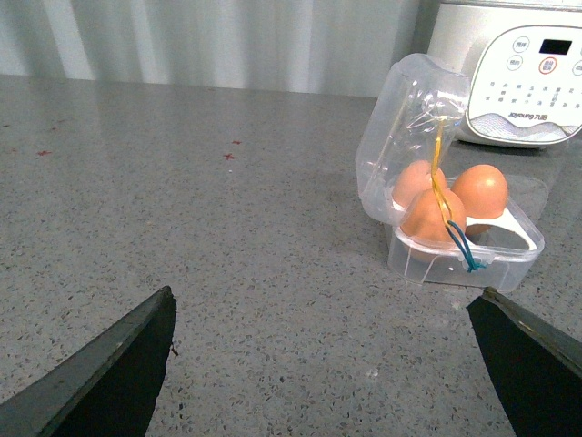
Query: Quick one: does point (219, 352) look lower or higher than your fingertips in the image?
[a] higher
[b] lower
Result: [b] lower
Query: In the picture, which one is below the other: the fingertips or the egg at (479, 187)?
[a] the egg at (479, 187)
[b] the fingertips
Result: [b] the fingertips
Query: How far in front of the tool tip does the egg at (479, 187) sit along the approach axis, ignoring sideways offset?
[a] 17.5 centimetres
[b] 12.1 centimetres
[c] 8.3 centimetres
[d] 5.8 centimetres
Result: [a] 17.5 centimetres
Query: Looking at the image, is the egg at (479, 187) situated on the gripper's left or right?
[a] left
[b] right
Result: [b] right
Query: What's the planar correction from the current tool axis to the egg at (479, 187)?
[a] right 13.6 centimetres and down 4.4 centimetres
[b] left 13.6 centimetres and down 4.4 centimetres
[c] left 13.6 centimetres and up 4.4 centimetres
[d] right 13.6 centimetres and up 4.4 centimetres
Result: [a] right 13.6 centimetres and down 4.4 centimetres
